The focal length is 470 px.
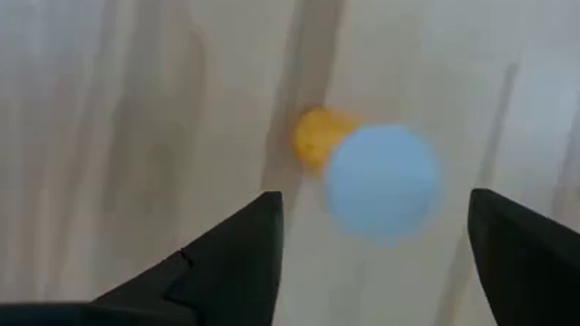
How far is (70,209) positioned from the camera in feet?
0.506

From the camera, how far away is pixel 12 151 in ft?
0.484

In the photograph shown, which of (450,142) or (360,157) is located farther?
(450,142)

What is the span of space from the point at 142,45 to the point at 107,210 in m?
0.054

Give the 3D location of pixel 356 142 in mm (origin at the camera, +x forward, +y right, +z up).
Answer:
(99, 14, 4)

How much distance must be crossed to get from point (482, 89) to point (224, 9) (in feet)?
0.323

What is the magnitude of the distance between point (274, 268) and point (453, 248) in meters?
0.112

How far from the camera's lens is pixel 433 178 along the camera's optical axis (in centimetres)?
10.3

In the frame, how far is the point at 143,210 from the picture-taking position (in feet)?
0.520

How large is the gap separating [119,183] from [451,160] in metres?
0.118

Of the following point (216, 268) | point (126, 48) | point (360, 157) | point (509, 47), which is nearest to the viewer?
point (216, 268)

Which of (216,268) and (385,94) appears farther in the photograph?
(385,94)

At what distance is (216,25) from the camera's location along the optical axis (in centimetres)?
14.9

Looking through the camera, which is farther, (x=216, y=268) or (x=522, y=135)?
(x=522, y=135)

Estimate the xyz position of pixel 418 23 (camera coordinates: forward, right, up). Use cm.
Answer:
(16.1, 4.6, 4.9)

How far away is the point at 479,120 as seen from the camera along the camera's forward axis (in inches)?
6.82

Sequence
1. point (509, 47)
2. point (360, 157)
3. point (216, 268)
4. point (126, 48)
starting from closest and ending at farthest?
point (216, 268)
point (360, 157)
point (126, 48)
point (509, 47)

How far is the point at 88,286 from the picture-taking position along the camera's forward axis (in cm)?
16.1

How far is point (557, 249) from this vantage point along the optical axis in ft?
0.233

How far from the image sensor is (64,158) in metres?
0.151

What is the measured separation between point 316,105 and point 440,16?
5.6 centimetres

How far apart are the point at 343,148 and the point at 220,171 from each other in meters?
0.070

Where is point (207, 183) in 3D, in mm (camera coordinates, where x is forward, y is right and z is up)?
(160, -27, -6)
